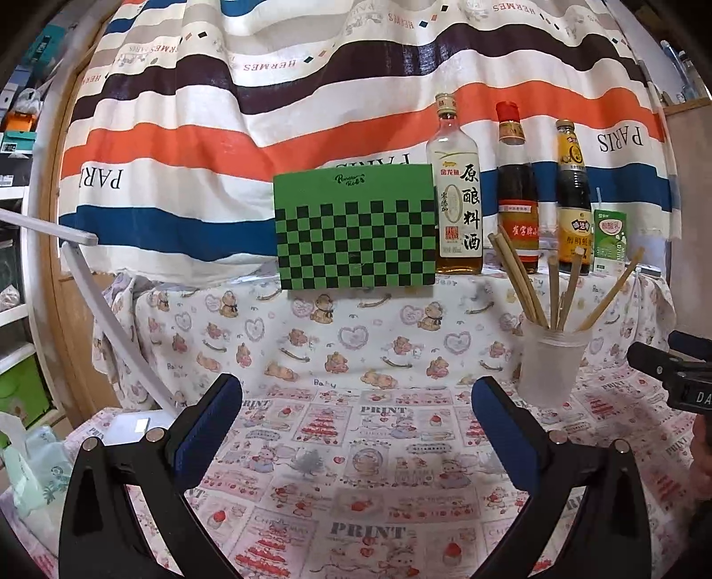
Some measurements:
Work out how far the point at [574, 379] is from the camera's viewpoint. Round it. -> 24 cm
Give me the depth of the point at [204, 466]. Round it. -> 7 cm
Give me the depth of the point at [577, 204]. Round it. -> 28 cm
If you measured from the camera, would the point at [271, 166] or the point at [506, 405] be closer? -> the point at [506, 405]
